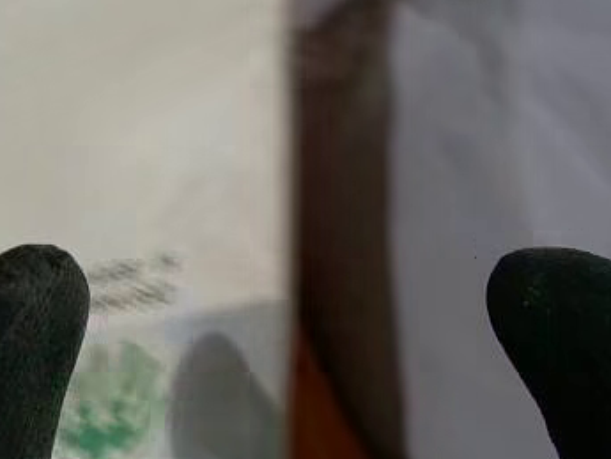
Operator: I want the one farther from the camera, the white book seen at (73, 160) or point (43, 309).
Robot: the white book seen at (73, 160)
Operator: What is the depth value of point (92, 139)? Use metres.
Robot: approximately 0.171 metres
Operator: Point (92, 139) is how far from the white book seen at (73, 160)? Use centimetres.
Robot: approximately 0.7 centimetres
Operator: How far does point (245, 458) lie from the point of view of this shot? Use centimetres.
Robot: approximately 12.3 centimetres
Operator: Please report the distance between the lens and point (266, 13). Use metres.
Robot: approximately 0.160 metres
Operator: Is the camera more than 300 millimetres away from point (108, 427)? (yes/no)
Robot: no
